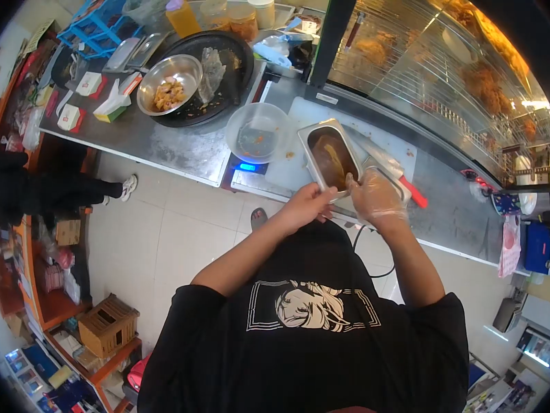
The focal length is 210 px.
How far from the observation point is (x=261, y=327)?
206 mm

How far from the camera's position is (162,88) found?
21.00 inches

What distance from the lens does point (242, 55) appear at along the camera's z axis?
0.527 meters

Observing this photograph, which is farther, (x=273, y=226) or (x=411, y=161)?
(x=411, y=161)

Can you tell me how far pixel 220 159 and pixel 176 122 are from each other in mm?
181

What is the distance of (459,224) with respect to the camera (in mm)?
567

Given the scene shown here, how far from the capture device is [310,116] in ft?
1.931

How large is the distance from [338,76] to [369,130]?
0.676 ft

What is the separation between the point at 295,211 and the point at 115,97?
0.758 m

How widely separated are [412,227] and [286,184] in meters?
0.427

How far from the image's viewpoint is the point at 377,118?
1.914 feet

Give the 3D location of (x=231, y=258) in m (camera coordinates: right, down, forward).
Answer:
(-0.081, 0.096, 0.384)

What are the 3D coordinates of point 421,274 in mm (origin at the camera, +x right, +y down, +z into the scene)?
(260, 121, 298)

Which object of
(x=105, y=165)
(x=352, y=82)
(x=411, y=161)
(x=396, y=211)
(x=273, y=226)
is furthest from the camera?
(x=105, y=165)

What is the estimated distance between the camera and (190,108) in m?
0.550

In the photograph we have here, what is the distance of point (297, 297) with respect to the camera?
0.256 m

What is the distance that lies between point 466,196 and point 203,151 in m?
0.959

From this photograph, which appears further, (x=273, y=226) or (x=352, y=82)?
(x=352, y=82)

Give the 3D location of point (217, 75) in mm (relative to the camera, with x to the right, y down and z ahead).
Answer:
(-161, -360, 489)

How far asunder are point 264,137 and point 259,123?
0.046m

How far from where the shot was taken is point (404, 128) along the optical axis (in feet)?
1.904

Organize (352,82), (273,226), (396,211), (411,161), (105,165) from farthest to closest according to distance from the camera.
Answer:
1. (105,165)
2. (411,161)
3. (352,82)
4. (273,226)
5. (396,211)
